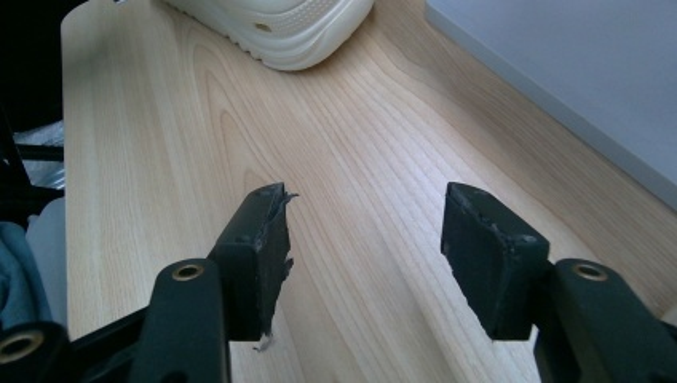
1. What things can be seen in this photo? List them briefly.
Black gripper jaws, wooden tabletop, cream shoe-like object, flat grey object, blue fabric
2. What depth would a depth sensor at the camera report for pixel x=538, y=85?
18.8 cm
3. Guess how far the point at x=558, y=78 is from the lens.
18.7 cm
4. Tell me the distance from the viewpoint to pixel x=233, y=144.
22.9 cm
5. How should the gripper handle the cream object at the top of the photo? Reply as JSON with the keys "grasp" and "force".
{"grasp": "close the jaws around an edge or side that can be reached", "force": "gentle but firm enough not to slip"}
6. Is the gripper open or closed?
Open
7. Please estimate how far the point at x=558, y=78 lies from pixel x=99, y=219.
28.9 cm
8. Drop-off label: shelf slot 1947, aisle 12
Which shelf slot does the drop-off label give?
The label gives shelf slot 1947.
